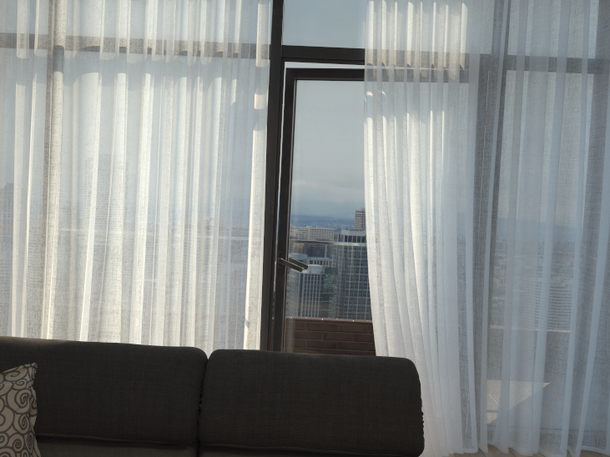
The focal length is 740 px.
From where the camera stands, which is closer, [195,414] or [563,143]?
[195,414]

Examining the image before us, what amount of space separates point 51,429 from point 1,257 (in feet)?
6.47

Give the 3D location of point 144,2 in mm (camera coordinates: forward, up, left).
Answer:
(3678, 1129, 799)

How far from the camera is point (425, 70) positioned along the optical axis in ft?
12.0

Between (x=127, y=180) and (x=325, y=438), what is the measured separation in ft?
6.70

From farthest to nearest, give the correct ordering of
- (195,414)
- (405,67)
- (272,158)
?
(272,158), (405,67), (195,414)

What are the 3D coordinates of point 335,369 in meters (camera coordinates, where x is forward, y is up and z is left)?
(2.22, -0.42, -0.09)

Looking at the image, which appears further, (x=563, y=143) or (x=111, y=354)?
(x=563, y=143)

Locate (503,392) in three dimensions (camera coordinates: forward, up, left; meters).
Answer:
(3.76, -0.83, -1.00)

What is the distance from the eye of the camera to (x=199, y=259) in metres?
3.72

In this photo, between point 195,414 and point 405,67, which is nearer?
point 195,414

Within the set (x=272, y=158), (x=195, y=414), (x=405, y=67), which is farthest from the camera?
(x=272, y=158)

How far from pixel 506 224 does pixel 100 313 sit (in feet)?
6.97

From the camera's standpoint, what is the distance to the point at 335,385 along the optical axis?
2.17m

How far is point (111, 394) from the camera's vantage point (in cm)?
211

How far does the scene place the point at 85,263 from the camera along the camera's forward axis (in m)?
3.83

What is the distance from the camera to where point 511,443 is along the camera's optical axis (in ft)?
12.6

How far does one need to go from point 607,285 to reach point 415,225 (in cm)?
107

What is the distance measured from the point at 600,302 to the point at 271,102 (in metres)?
1.96

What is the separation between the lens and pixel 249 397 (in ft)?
6.99

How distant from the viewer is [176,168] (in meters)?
3.82

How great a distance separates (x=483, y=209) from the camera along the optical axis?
12.2ft

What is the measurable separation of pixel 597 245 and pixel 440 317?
0.87 meters
